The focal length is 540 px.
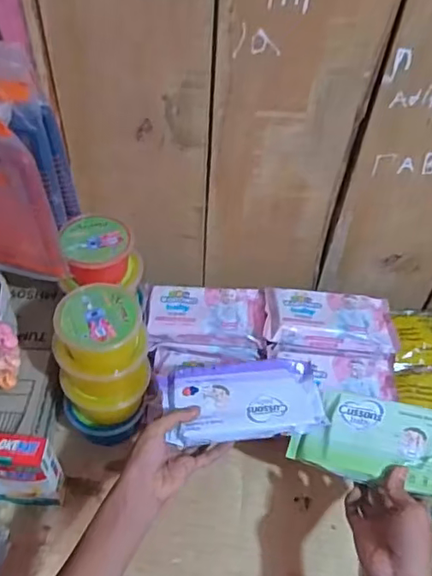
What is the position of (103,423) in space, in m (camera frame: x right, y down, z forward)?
(-0.149, 0.180, 0.688)

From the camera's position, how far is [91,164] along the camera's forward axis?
79.5 cm

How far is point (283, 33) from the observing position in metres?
0.678

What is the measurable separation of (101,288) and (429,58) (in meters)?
0.447

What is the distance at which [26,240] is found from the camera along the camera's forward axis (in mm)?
648

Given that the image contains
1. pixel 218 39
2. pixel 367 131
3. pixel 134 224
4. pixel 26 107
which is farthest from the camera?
pixel 134 224

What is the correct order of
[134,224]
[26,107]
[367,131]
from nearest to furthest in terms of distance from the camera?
[26,107] < [367,131] < [134,224]

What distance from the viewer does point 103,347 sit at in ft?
1.930

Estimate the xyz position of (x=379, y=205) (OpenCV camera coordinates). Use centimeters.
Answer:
(22.9, -10.9, 83.6)

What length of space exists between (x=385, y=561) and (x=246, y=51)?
578 millimetres

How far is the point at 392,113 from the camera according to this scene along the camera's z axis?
738 mm

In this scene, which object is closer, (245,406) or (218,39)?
(245,406)

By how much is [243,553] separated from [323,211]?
0.503 metres

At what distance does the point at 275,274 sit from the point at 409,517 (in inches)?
19.71

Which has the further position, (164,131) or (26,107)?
(164,131)

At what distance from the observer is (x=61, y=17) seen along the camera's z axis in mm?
653

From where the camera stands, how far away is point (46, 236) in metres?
0.645

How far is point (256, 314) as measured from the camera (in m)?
0.793

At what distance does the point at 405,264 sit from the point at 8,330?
0.615 m

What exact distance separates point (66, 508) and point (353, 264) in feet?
1.910

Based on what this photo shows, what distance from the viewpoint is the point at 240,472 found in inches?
28.75

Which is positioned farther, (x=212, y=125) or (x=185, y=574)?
(x=212, y=125)

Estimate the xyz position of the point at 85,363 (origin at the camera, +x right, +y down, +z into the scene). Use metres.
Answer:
(-0.154, 0.089, 0.622)
